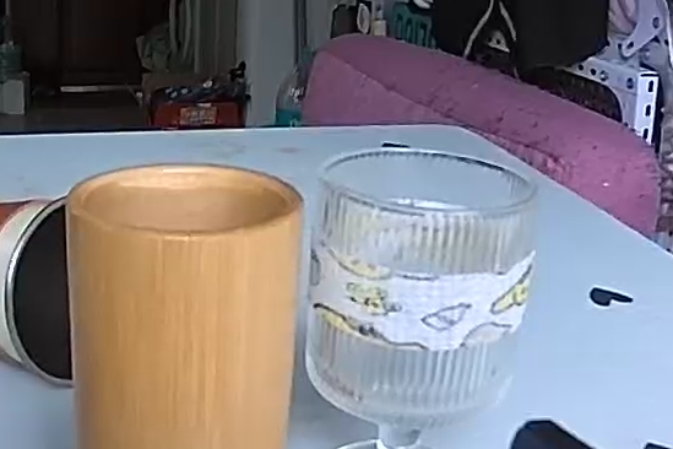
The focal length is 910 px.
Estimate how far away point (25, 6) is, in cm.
445.7
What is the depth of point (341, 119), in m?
1.263
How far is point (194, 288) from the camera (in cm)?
24.1
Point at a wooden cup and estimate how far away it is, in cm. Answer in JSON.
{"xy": [178, 257], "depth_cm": 23.8}
